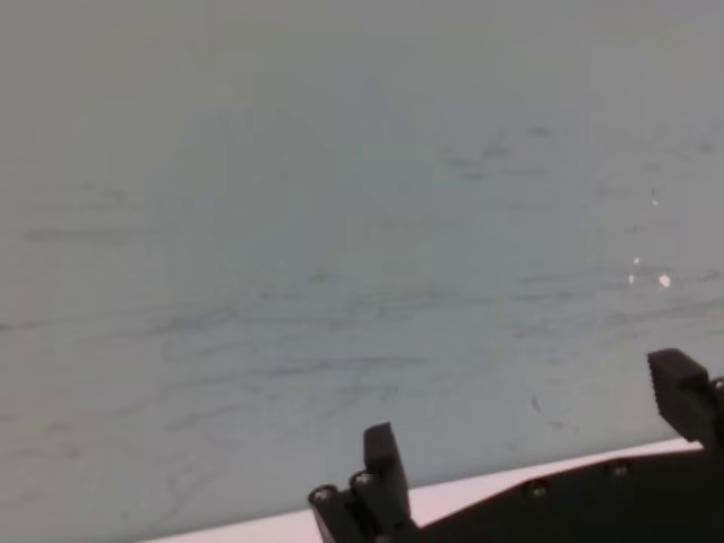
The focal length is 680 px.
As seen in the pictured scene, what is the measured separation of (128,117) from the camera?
1.355 feet

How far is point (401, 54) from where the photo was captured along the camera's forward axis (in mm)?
436

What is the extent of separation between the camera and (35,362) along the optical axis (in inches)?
16.91

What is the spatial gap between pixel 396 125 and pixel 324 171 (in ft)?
0.184

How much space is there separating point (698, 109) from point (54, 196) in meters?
0.430

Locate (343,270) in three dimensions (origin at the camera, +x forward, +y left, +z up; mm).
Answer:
(455, 18, 9)

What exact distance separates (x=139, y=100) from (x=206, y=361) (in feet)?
0.554

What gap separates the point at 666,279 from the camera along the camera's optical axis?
0.500 m

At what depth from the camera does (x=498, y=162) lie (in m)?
0.461

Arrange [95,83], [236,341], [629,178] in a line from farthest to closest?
[629,178] → [236,341] → [95,83]

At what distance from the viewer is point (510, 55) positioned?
0.449 metres

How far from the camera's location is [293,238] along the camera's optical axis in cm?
44.5

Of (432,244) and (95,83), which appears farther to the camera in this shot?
(432,244)

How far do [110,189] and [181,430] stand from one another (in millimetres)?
163

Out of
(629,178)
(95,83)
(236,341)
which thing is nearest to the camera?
(95,83)

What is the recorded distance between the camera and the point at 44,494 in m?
0.447

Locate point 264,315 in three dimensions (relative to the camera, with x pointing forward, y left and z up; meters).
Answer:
(0.451, 0.071, -0.020)

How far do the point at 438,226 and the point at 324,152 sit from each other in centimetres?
9.2

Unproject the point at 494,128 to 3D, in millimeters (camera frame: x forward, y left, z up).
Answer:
(456, -83, 104)

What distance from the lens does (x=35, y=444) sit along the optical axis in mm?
439

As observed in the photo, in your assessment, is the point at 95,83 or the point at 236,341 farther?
the point at 236,341

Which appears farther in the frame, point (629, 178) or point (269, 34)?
point (629, 178)

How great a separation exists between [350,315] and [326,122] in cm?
12.8
